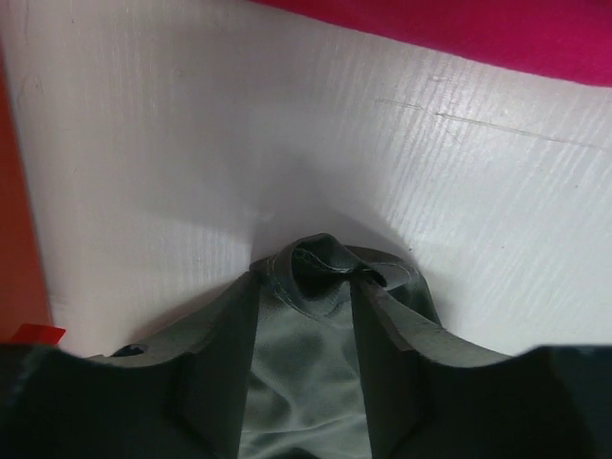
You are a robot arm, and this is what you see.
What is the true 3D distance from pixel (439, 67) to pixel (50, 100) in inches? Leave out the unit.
5.2
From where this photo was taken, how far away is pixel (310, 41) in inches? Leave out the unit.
4.6
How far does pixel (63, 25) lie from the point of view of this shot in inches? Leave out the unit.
4.6
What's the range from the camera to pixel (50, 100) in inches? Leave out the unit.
5.2
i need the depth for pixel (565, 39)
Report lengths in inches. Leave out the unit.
4.0
